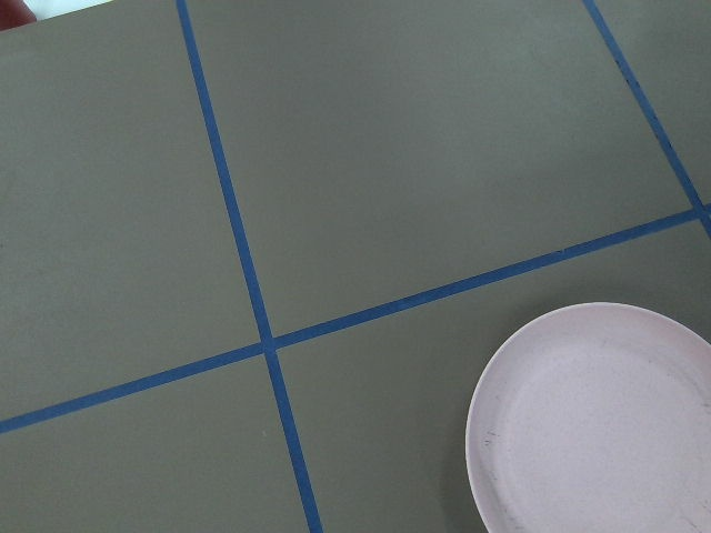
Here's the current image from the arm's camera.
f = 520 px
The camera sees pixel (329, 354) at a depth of 43.5 cm.
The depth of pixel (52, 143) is 49.6 cm.
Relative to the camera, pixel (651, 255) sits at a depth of 45.0 cm.
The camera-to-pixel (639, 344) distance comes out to 42.1 cm.
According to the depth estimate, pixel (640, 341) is 42.1 cm from the camera.
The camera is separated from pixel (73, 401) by 43.0 cm.
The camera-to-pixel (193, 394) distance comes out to 42.9 cm.
